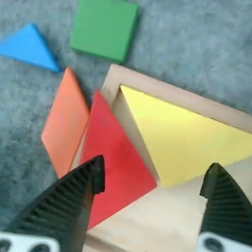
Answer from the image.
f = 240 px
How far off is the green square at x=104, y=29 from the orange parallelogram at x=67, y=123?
around 6.3 cm
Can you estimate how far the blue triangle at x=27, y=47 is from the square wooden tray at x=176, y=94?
around 9.9 cm
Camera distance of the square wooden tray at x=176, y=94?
around 14.6 cm
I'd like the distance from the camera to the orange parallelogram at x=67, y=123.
around 15.1 cm
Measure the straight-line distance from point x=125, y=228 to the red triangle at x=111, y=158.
around 5.1 cm
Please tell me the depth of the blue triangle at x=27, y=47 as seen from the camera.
around 14.9 cm
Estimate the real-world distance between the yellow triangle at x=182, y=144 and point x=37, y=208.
around 9.1 cm
